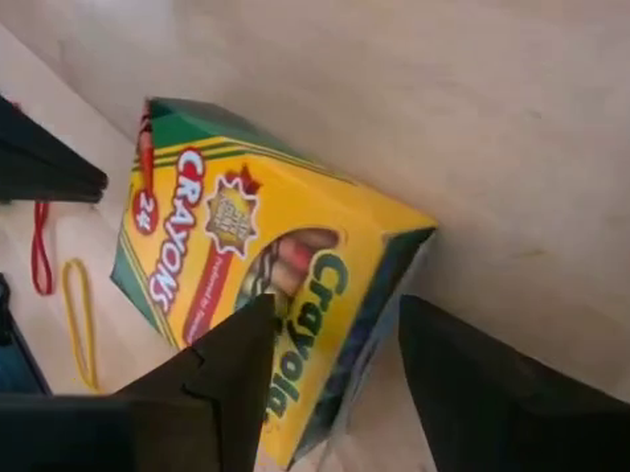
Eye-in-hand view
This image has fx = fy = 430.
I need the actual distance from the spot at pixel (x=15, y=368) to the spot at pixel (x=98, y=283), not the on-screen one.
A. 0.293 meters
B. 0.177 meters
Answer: B
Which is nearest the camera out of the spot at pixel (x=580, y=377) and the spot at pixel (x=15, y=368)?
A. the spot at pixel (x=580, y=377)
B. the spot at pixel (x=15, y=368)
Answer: A
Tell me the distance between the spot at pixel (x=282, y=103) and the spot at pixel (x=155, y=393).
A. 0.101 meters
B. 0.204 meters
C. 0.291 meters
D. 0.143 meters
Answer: A
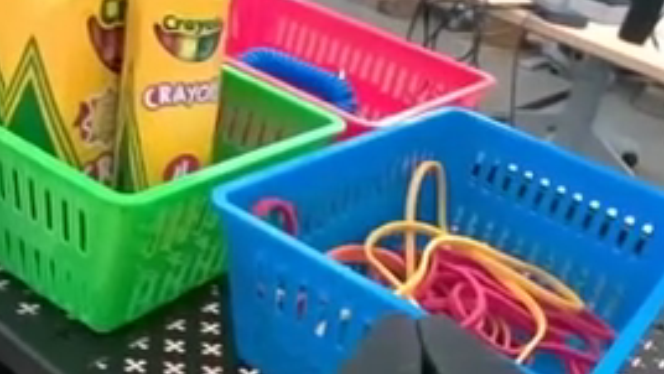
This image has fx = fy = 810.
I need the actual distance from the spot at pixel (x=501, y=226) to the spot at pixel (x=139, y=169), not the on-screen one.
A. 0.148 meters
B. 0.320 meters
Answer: A
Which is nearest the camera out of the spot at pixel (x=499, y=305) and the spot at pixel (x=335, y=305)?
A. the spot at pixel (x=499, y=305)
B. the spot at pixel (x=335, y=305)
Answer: B
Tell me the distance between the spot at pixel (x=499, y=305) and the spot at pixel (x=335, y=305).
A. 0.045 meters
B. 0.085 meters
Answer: B
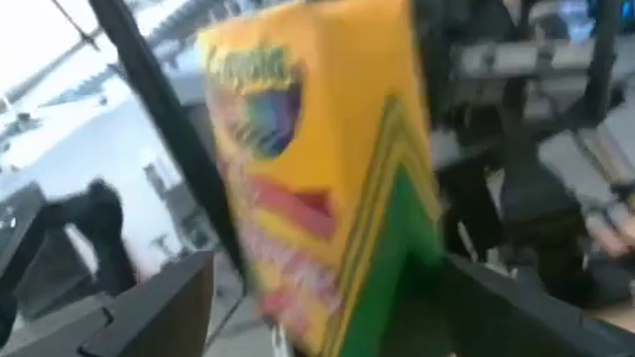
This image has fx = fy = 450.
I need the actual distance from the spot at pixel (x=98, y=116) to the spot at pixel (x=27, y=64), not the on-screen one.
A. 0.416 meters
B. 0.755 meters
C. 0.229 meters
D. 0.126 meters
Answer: B
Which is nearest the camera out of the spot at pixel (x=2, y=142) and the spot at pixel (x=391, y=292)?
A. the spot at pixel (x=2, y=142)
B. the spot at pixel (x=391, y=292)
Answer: B
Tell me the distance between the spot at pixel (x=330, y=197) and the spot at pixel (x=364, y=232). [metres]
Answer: 0.011 meters
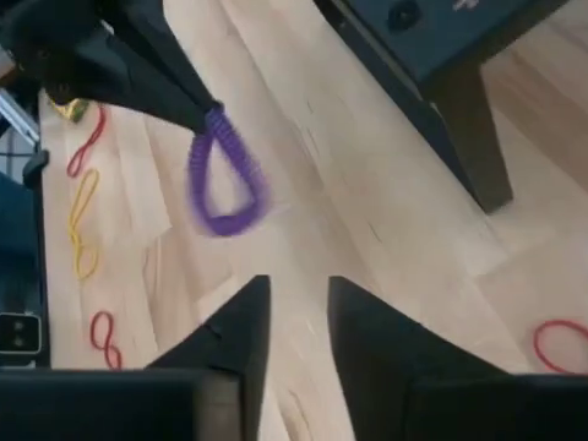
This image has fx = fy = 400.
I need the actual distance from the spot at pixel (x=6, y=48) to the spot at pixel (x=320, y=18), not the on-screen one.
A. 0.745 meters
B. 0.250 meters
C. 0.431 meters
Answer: B
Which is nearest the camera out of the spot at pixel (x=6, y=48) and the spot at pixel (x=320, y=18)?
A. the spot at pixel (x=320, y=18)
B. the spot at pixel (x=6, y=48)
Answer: B
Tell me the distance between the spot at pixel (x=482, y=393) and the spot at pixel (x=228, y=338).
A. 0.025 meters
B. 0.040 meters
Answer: B
